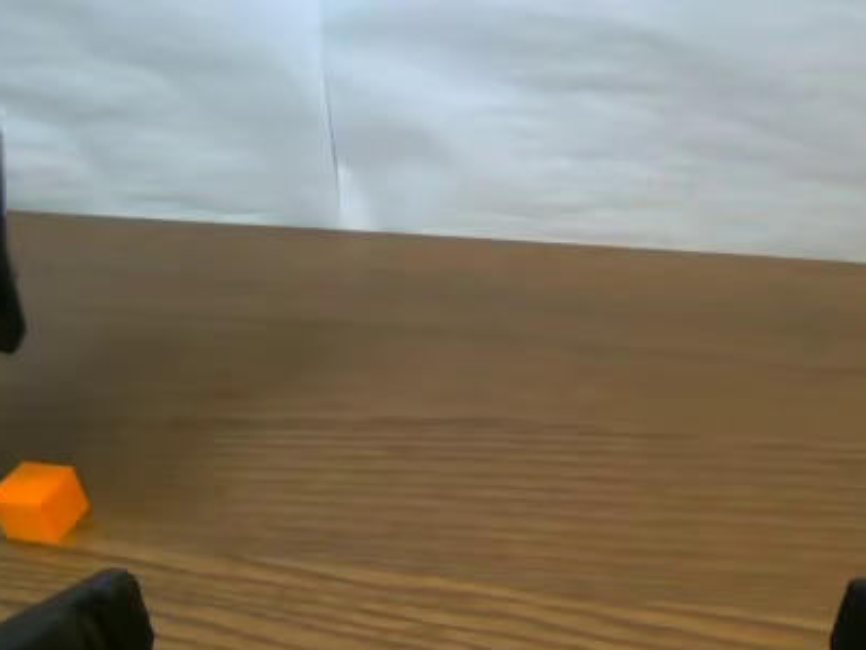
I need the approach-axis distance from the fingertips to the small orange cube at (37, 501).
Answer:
It's 0.181 meters.
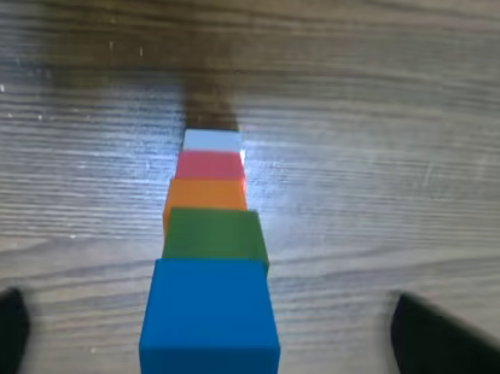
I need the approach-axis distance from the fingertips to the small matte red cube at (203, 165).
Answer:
It's 0.062 meters.
